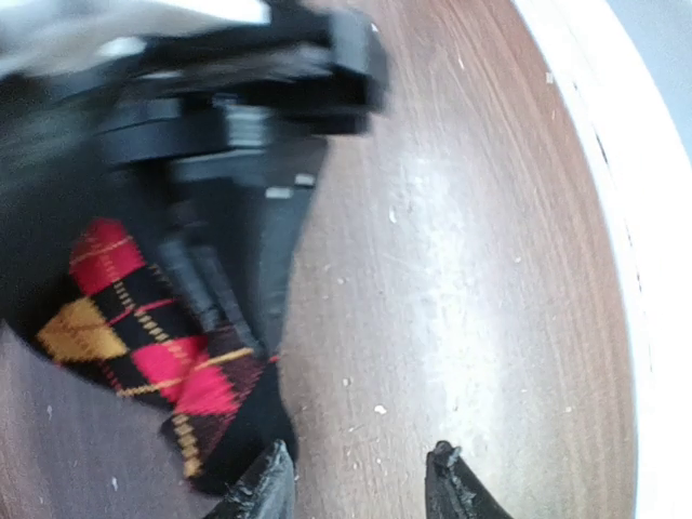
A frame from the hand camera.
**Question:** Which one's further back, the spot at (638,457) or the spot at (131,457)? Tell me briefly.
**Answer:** Probably the spot at (638,457).

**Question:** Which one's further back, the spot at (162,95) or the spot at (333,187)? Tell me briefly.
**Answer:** Probably the spot at (333,187).

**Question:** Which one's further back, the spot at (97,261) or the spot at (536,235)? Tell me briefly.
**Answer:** Probably the spot at (536,235).

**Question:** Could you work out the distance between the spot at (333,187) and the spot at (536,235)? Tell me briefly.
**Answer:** approx 10.7 cm

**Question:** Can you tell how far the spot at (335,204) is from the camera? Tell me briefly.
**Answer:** That's 16.2 cm.

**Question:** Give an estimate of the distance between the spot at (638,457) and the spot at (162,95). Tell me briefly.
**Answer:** 28.7 cm or so.

